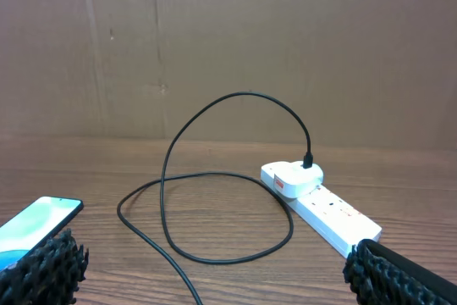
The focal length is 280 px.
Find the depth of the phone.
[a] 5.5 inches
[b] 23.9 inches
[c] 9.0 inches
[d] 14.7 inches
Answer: d
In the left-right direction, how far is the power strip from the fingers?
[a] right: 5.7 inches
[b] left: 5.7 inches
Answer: a
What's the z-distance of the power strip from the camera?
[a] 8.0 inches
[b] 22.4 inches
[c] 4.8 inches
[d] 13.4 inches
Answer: d
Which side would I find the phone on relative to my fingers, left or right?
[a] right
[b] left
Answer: b
